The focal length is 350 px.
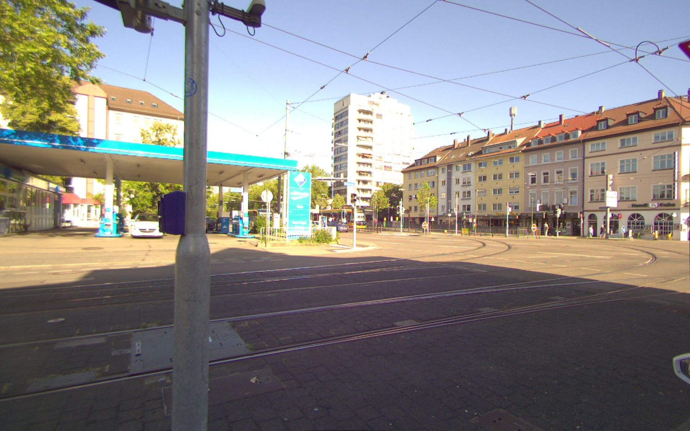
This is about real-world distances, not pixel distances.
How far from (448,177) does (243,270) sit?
7422 centimetres

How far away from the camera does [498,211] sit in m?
65.9

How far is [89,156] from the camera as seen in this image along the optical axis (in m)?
21.3

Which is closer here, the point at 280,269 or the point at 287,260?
the point at 280,269

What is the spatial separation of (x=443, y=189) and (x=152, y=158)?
67.3 m

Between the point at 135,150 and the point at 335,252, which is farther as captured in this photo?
the point at 135,150

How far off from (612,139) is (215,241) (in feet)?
188

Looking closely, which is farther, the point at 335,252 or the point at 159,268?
the point at 335,252

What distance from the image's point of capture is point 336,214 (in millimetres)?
58449

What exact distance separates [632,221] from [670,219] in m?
4.20

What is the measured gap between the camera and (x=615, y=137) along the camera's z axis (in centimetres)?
5105

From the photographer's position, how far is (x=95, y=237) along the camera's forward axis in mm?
18034

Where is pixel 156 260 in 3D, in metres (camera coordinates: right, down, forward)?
(-6.52, 1.40, 12.08)

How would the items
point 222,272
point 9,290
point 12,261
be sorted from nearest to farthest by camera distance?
point 9,290 → point 222,272 → point 12,261

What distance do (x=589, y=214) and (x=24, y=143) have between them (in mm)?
64852

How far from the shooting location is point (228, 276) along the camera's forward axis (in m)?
8.04

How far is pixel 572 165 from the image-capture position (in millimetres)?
56236

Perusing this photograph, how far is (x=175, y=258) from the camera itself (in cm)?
1297

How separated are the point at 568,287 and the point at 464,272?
2.34m

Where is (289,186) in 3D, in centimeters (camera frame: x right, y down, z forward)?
(-325, -169, 1972)

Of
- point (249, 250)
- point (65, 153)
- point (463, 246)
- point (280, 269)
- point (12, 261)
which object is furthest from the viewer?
point (65, 153)

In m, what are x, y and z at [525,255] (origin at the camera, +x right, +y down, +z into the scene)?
(7.02, 1.41, 13.94)

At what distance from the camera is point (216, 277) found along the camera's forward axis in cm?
794
